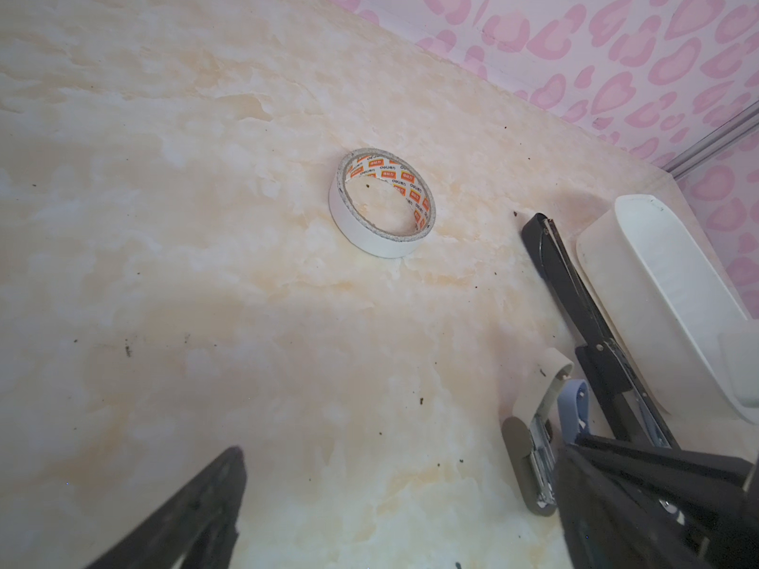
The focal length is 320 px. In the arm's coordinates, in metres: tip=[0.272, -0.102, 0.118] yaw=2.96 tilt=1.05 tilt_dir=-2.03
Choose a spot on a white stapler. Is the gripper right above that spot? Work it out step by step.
White stapler: at (539, 393)
Going straight down, the gripper lands at: (308, 475)
Offset right in the picture: about 0.141 m
Offset up in the picture: about 0.045 m
Picture right, in the arm's axes = (cos(yaw), sin(yaw)) = (cos(2.96), sin(2.96)) = (-0.984, 0.181)
Picture up, in the arm's axes = (-sin(yaw), cos(yaw)) = (-0.181, -0.984)
Move = offset right * picture right + offset up * picture up = 0.141 * (-0.984, 0.181) + 0.045 * (-0.181, -0.984) = (-0.147, -0.019) m
Goal = tip + move = (0.272, -0.102) + (-0.147, -0.019) = (0.125, -0.121) m
Length of the move = sqrt((-0.147)^2 + (-0.019)^2) = 0.148 m
Lined up (within 0.02 m)? 0.148 >= 0.02, so no
